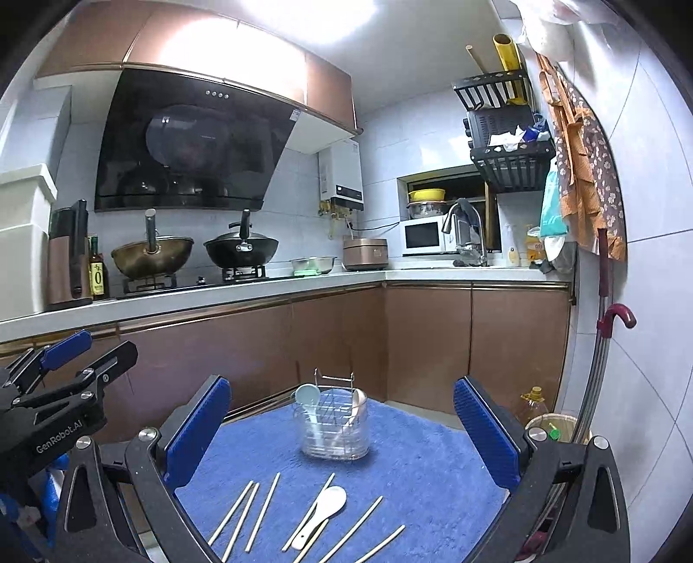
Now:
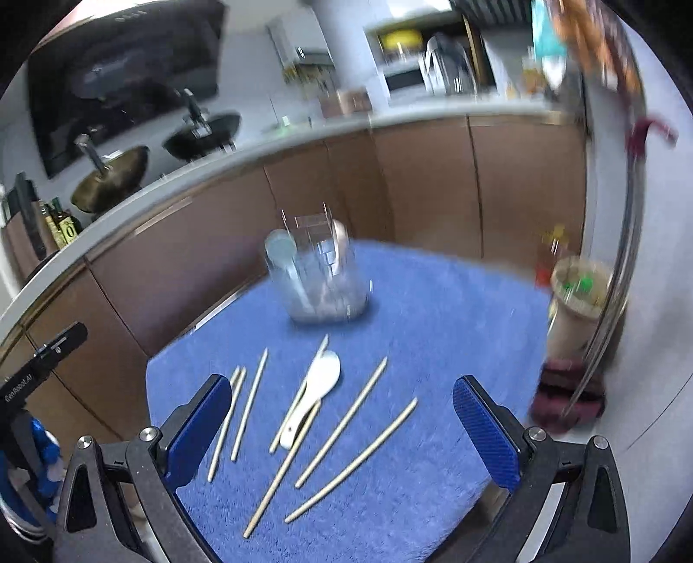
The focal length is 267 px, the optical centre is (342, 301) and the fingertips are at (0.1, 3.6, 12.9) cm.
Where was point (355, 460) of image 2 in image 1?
[356, 562]
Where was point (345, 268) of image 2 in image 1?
[360, 425]
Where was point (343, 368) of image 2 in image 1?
[347, 498]
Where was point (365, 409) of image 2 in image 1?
[363, 530]
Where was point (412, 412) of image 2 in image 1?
[401, 533]
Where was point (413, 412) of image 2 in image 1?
[401, 534]
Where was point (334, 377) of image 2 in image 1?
[340, 504]
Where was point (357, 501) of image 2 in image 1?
out of view
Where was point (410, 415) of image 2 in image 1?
[398, 536]
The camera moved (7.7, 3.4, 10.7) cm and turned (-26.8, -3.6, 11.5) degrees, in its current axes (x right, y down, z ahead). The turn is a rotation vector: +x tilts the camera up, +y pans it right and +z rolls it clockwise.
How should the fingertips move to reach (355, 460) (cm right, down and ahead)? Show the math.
Same point in image 1: (356, 562)
Lens distortion: too large to triangulate
Depth ≈ 23.7 cm
Right of the camera ≈ 1.4 cm
Down from the camera ≈ 16.2 cm
From the fingertips = (right, down, depth) − fingertips = (1.4, 16.2, 23.7) − (0.1, 3.6, 12.9) = (1.3, 12.6, 10.8) cm
Between the fingers? no
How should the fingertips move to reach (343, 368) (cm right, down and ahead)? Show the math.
Same point in image 1: (347, 498)
Lens distortion: too large to triangulate
Depth ≈ 34.8 cm
Right of the camera ≈ 0.1 cm
Down from the camera ≈ 8.9 cm
From the fingertips = (right, down, depth) − fingertips = (0.1, 8.9, 34.8) − (0.1, 3.6, 12.9) = (0.0, 5.3, 21.9) cm
Between the fingers? no
